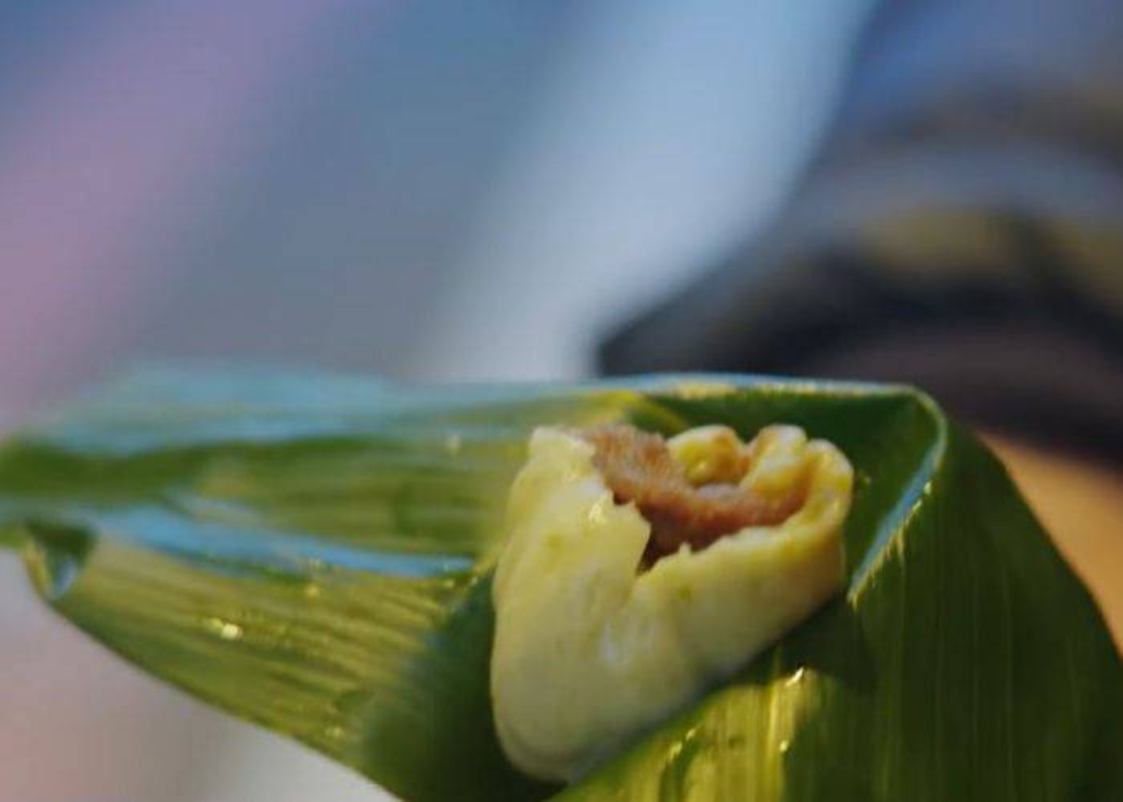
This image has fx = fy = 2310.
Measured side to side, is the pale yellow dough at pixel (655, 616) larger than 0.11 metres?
No
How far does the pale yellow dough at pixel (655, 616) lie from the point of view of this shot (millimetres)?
310
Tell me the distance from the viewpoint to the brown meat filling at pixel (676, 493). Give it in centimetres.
31.5
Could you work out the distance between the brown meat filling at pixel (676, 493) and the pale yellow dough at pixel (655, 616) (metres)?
0.017
